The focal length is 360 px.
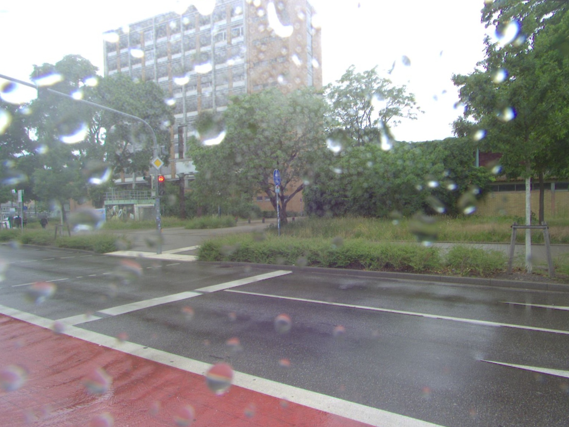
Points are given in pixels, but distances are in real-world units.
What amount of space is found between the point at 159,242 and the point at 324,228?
8839 millimetres

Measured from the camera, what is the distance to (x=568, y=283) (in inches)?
284

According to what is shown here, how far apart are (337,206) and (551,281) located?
21.7 metres

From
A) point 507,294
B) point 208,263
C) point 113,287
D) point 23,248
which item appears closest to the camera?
point 507,294

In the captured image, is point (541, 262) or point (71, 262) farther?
point (71, 262)

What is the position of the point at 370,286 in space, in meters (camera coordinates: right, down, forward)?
(2.27, 1.84, 9.47)

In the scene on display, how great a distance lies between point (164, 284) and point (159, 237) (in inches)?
609

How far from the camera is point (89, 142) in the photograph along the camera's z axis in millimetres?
43525

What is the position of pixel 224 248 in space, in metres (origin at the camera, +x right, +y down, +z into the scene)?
(-2.00, 1.13, 12.15)

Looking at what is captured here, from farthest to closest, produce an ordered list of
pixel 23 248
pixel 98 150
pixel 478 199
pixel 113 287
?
pixel 98 150
pixel 478 199
pixel 23 248
pixel 113 287

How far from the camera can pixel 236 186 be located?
84.3ft

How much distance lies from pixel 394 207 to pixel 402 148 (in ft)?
12.6

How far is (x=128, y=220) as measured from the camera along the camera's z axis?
3578 centimetres

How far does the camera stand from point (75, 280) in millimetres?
9229

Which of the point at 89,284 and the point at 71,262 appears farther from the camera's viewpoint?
the point at 71,262

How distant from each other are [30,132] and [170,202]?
19.7m

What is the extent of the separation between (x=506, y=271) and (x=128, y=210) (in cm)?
3571

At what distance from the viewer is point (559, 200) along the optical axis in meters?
23.3

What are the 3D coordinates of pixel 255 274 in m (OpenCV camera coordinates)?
(-0.78, 1.58, 9.77)

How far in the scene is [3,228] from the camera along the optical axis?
28645 millimetres

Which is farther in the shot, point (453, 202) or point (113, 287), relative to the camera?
point (453, 202)

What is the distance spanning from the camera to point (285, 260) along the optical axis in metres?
10.7

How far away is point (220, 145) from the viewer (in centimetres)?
1736
